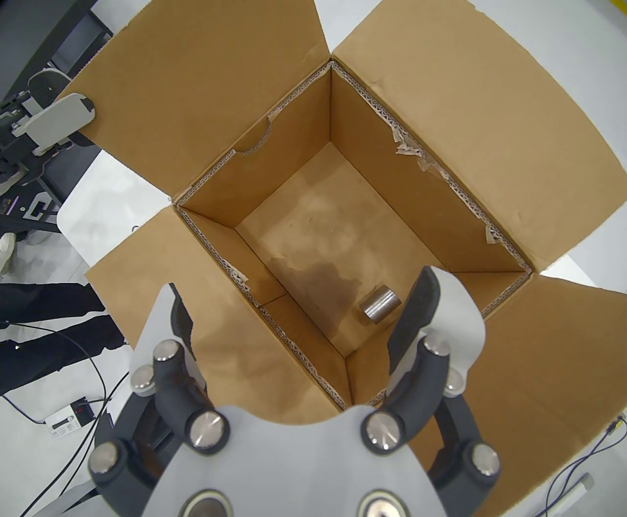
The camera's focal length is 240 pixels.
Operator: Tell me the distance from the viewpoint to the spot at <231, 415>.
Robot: 6.2 centimeters
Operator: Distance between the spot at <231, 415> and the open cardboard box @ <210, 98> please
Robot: 24.6 centimeters
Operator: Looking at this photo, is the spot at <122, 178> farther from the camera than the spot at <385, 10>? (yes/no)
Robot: Yes
